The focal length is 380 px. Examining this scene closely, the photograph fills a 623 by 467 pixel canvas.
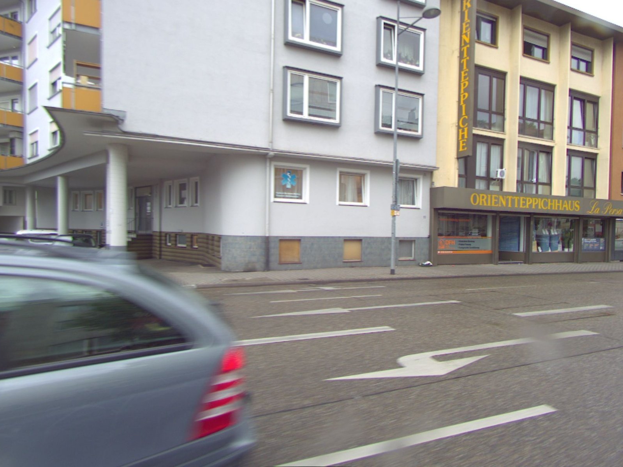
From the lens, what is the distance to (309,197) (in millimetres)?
15133

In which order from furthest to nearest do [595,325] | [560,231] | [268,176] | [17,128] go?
[17,128]
[560,231]
[268,176]
[595,325]

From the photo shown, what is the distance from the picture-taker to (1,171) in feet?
83.0

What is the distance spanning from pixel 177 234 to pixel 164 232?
1321 mm

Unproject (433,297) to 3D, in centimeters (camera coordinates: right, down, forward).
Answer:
(294, 147, 926)

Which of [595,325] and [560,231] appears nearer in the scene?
[595,325]

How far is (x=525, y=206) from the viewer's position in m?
19.0

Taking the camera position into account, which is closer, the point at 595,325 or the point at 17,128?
the point at 595,325

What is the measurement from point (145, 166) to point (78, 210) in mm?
13744

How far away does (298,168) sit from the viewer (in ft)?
50.2

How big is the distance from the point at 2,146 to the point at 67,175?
31.3ft

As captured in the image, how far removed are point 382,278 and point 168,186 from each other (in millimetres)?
13846

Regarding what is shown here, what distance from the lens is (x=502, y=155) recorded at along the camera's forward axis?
19.6 m

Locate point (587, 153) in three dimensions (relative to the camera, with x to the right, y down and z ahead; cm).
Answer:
(1637, -457, 2279)

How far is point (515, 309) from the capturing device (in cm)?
785

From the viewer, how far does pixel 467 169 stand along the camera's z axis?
740 inches

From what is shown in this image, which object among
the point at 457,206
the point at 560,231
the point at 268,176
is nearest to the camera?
the point at 268,176

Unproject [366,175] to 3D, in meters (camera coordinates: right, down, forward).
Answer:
(2.34, -2.34, 16.19)

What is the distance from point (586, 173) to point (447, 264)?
42.4 ft

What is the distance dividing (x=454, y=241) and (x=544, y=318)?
466 inches

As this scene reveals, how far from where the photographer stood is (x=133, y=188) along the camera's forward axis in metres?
23.7

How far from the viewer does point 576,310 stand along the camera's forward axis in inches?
310
